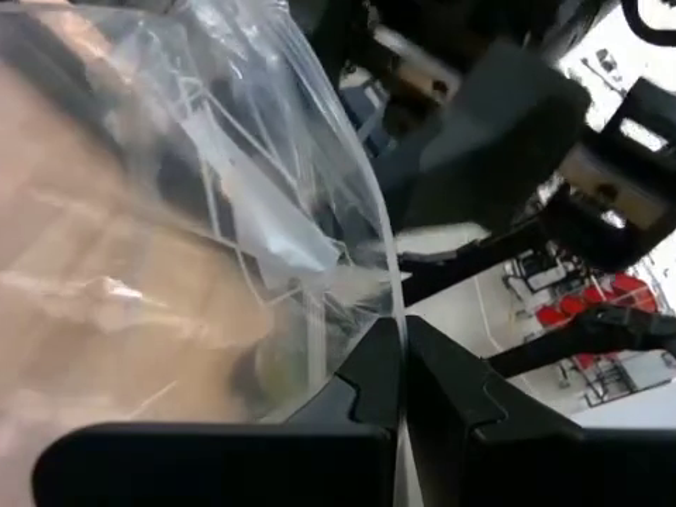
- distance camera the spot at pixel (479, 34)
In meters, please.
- 0.143 meters
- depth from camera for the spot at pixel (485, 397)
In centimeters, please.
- 6.5 centimeters
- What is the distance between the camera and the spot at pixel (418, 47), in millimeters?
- 150 millimeters
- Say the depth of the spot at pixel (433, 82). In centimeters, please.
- 15.1 centimeters
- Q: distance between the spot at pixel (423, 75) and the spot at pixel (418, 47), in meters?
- 0.009 meters
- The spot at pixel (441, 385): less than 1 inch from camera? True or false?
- False
